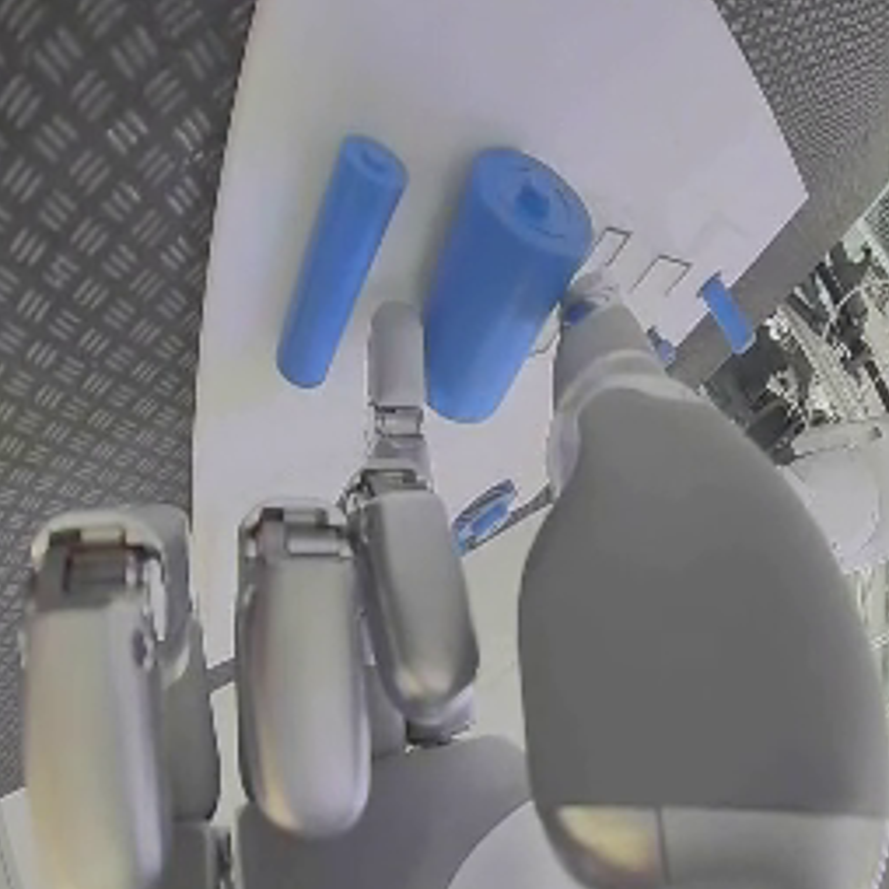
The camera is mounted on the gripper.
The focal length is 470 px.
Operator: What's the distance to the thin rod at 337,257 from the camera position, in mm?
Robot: 89 mm.
